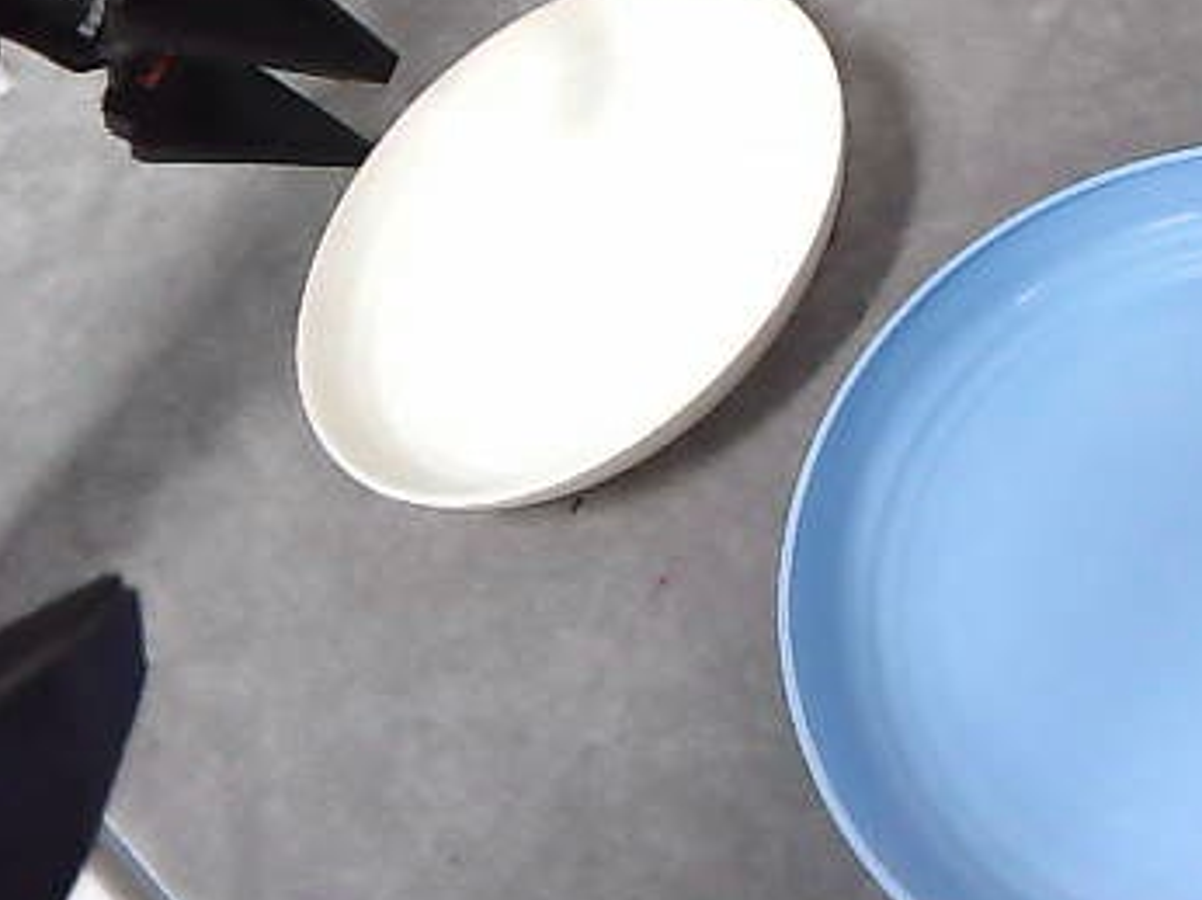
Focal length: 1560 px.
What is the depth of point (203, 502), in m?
0.53
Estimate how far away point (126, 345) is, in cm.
60.6
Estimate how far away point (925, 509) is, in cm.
38.1
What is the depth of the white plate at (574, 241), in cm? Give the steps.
Physical span: about 19.3 cm
Opposite edges: (348, 469), (802, 15)
Span in the image = sqrt((802 - 348)^2 + (469 - 15)^2) = 642 px
Depth = focal length * physical span / span in the image = 1560 * 19.3 / 642 = 46.9 cm
